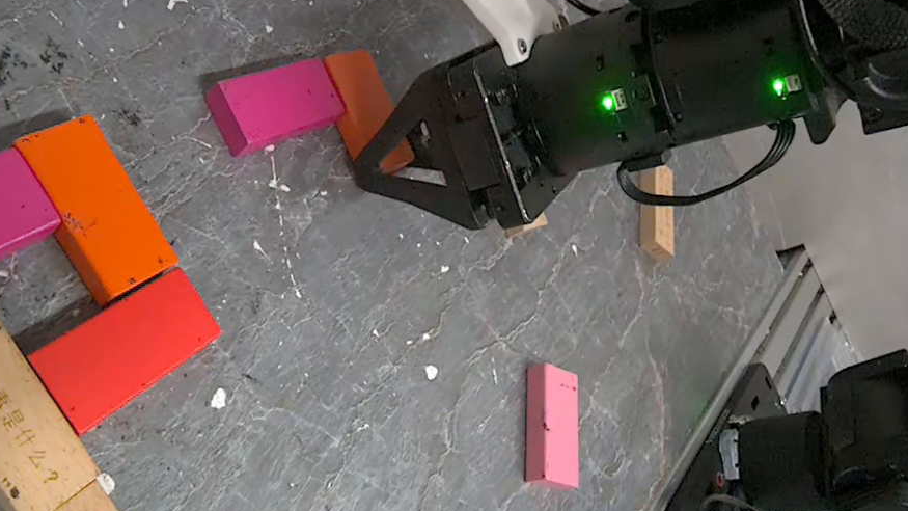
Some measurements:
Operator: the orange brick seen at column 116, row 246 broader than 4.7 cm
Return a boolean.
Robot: false
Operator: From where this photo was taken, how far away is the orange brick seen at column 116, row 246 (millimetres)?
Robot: Around 246 mm.
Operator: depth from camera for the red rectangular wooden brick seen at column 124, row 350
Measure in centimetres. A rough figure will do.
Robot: I'd estimate 24 cm.
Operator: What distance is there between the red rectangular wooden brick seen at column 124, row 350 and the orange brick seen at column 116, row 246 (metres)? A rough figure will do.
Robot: That's roughly 0.04 m.
